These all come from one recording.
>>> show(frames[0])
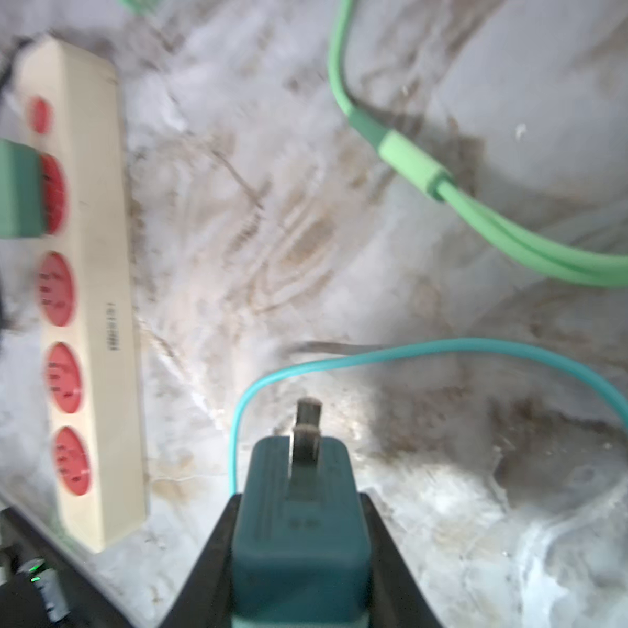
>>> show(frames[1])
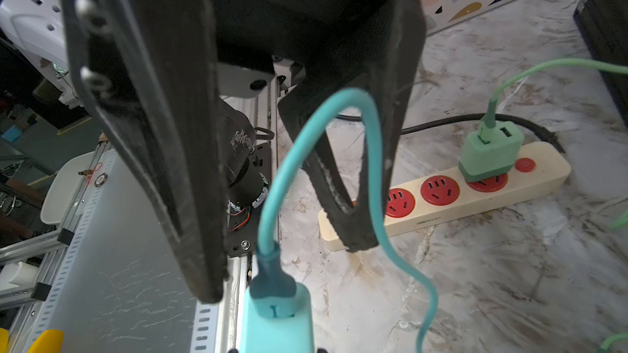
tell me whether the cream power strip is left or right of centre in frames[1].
Right
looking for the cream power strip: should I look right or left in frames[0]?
Left
